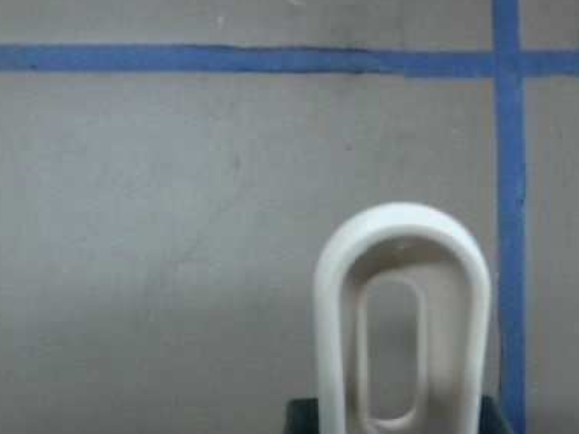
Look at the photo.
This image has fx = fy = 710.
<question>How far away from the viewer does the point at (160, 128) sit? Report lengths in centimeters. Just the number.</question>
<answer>25.9</answer>
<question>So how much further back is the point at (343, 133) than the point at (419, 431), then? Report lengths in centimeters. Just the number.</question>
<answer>10.7</answer>
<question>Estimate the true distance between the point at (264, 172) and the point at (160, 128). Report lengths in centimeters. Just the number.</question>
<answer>4.0</answer>
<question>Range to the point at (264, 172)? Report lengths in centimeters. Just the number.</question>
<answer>25.6</answer>
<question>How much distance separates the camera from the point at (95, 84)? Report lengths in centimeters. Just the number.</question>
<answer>26.2</answer>
